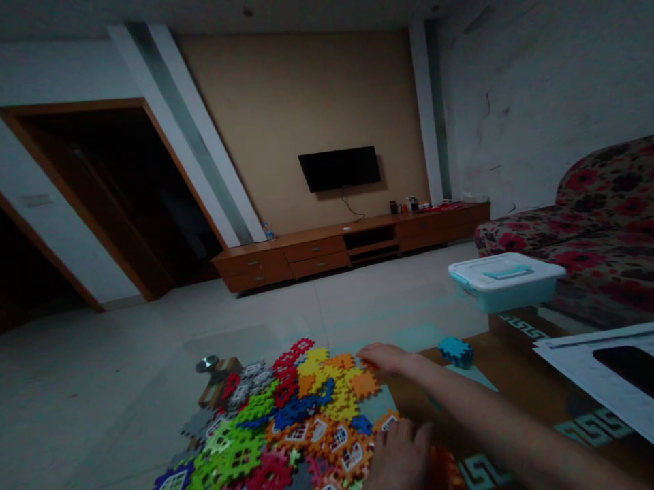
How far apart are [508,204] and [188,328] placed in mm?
3058

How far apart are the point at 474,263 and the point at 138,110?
3.54m

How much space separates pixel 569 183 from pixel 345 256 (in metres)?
1.66

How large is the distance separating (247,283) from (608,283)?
6.839 ft

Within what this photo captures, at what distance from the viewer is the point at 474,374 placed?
0.41m

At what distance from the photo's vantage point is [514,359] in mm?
727

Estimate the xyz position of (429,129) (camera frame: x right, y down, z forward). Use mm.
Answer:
(1014, -1509, 1972)

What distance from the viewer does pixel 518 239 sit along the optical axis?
950mm

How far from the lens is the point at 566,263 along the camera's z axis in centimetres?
76.0

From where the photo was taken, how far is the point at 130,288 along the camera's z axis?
2887mm

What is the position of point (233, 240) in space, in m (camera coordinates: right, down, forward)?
(-0.903, -0.058, 2.261)

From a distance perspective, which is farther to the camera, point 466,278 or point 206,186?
point 206,186

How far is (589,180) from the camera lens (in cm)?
100.9

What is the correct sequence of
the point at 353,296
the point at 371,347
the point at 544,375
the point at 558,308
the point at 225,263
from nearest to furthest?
the point at 371,347
the point at 544,375
the point at 558,308
the point at 353,296
the point at 225,263

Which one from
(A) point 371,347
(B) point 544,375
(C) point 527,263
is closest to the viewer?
(A) point 371,347

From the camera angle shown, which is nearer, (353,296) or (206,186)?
(353,296)

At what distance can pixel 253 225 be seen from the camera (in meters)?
2.15

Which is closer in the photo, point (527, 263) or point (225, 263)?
point (527, 263)

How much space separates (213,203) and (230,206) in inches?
5.65

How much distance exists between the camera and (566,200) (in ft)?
3.78

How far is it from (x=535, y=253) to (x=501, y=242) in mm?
153

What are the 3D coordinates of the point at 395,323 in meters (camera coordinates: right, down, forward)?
(0.350, 0.520, 1.063)

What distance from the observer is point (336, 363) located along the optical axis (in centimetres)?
50.4
